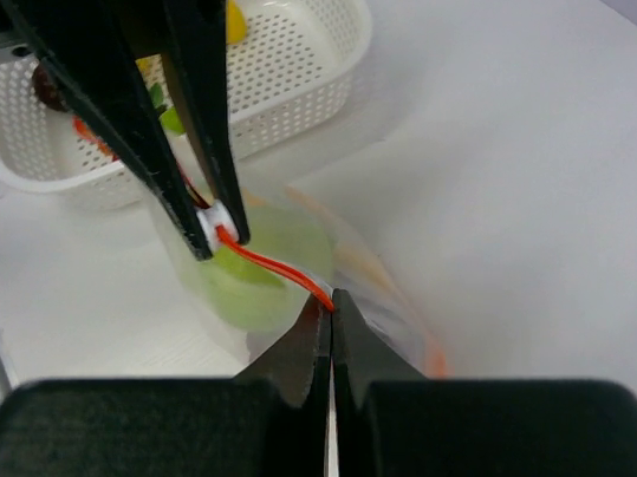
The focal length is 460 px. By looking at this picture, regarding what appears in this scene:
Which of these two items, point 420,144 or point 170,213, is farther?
point 420,144

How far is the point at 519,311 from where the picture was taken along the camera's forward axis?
377 mm

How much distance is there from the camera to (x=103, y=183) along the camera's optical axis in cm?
39.7

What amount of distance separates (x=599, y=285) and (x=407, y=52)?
305 mm

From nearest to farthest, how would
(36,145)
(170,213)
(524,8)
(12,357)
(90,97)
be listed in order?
(90,97)
(170,213)
(12,357)
(36,145)
(524,8)

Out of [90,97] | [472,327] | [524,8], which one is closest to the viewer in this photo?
[90,97]

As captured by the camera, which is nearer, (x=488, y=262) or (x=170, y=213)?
(x=170, y=213)

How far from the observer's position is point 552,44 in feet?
1.591

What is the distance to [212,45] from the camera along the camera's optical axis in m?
0.125

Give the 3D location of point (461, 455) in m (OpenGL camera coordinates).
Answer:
(0.010, -0.014, -0.030)

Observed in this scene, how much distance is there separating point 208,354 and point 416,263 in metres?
0.194

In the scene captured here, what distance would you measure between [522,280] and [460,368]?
95 millimetres

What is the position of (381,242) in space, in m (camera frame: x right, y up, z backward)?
(0.056, -0.004, -0.415)

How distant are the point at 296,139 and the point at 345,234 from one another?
11.7 cm

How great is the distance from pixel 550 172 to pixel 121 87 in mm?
406

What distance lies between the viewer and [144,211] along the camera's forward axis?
0.454 meters

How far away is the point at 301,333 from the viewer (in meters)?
0.104

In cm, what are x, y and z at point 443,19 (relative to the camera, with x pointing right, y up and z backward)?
(14.1, 24.7, -51.4)

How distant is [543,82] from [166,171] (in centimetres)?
45.3

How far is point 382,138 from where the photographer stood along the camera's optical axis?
459 mm

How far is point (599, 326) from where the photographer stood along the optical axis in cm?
36.5

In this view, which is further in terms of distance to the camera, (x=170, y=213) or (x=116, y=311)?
(x=116, y=311)

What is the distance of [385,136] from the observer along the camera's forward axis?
1.508 feet
